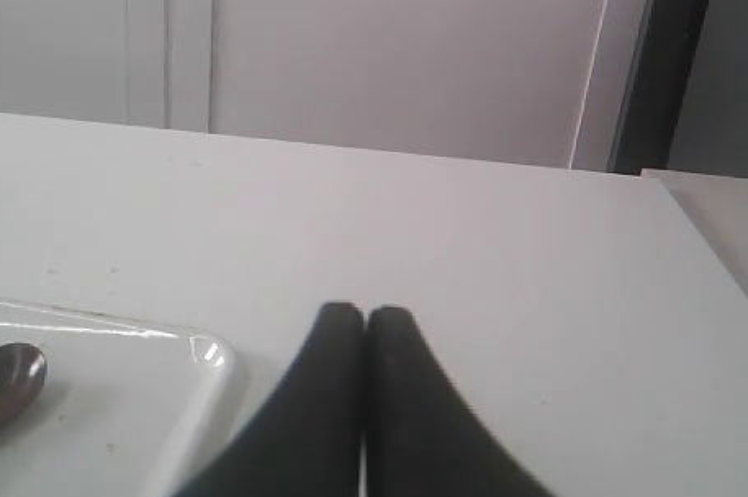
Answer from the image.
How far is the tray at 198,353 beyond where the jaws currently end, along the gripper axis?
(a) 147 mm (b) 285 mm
(b)
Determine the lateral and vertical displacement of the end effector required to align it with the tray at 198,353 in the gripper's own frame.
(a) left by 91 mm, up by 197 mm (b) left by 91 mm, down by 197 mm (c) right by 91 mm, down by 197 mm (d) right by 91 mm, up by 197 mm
(b)
